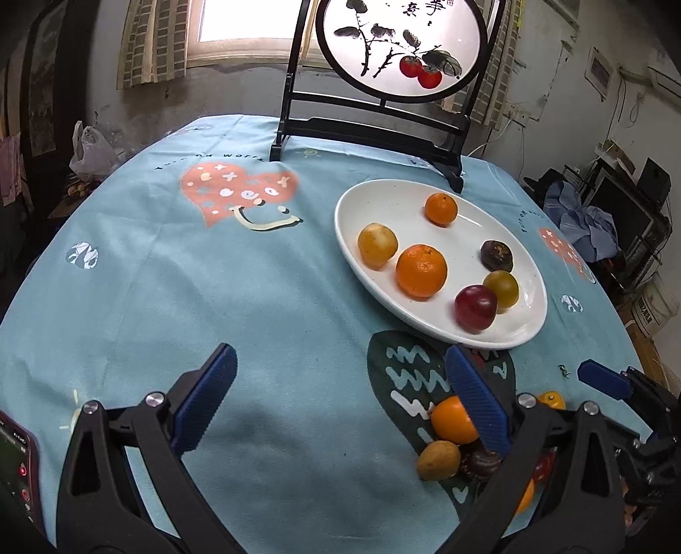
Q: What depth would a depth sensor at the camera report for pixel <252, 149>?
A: approx. 0.403 m
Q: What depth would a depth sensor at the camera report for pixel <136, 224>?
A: approx. 0.218 m
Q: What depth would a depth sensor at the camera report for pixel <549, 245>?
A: approx. 0.373 m
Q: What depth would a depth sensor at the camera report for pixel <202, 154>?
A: approx. 0.349 m
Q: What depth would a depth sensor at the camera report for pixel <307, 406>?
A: approx. 0.154 m
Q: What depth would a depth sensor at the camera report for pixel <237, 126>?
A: approx. 0.489 m
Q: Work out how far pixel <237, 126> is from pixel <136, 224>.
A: approx. 0.392 m
